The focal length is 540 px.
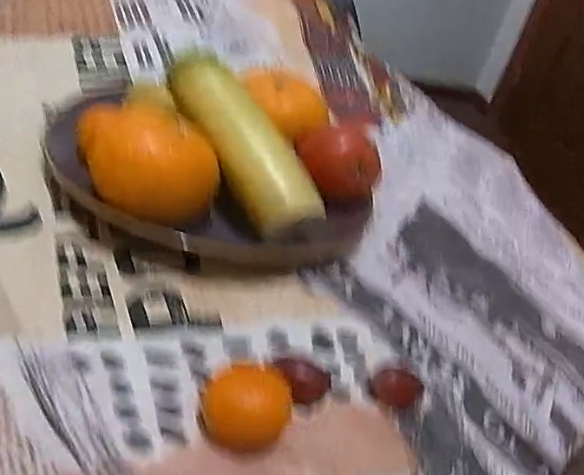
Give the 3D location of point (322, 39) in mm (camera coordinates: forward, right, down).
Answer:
(524, 41, -203)

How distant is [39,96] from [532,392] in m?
0.37

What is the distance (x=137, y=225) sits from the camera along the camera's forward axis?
0.23 m

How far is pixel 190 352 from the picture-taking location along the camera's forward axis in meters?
0.22

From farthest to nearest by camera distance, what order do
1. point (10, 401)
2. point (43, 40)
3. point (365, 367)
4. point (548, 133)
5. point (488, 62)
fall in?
point (488, 62), point (548, 133), point (43, 40), point (365, 367), point (10, 401)

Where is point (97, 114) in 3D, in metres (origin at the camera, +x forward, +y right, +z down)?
(0.274, -0.101, -0.071)

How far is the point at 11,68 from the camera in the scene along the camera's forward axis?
364 mm

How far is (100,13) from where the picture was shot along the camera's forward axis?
46.6cm

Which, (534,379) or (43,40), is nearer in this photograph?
(534,379)

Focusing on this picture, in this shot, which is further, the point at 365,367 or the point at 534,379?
the point at 534,379

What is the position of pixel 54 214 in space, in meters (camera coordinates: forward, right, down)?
(0.251, -0.118, -0.015)

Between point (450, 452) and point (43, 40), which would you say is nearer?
point (450, 452)

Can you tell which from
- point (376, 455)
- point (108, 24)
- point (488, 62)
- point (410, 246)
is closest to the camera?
point (376, 455)

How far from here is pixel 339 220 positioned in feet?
1.00

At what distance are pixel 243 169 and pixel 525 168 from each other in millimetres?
2133

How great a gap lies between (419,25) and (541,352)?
184.2 cm

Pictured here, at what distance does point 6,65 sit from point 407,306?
0.34 metres

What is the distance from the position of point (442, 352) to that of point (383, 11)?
1.75 m

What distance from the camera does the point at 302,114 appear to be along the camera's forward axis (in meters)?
0.33

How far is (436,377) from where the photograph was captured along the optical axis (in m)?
0.26

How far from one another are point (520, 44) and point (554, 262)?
2.00m

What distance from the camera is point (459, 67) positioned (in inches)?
84.67

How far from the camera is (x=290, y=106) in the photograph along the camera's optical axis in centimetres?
32.4
